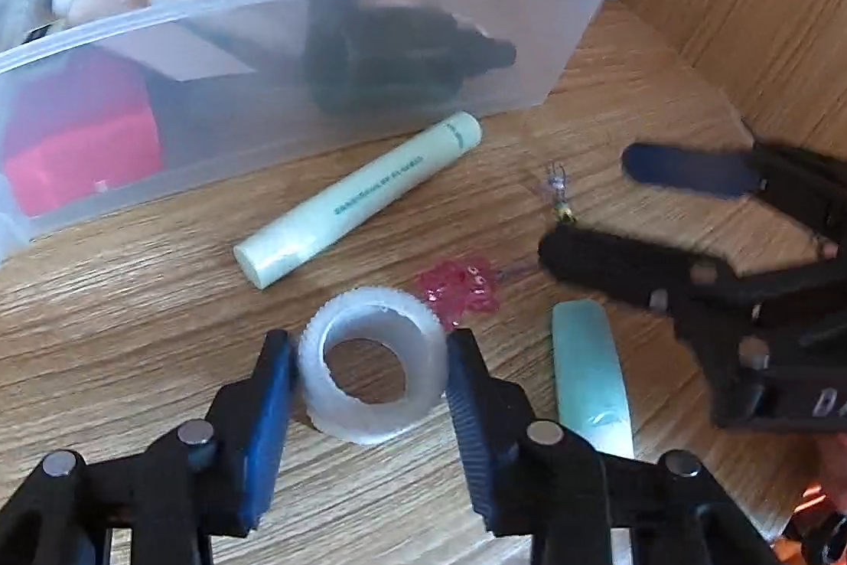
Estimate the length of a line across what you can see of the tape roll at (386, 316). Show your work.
True span: about 4.0 cm
Edge pixels: (365, 287), (381, 442)
Span in the image = sqrt((381 - 365)^2 + (442 - 287)^2) = 156 px
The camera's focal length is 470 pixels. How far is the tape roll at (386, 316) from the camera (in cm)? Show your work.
Depth = focal length * true span / span in the image = 470 * 4.0 / 156 = 12.1 cm
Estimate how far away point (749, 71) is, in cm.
25.5
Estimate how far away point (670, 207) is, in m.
0.20
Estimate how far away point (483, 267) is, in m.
0.16
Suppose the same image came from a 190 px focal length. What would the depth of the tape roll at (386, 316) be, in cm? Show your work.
Depth = focal length * true span / span in the image = 190 * 4.0 / 156 = 4.9 cm
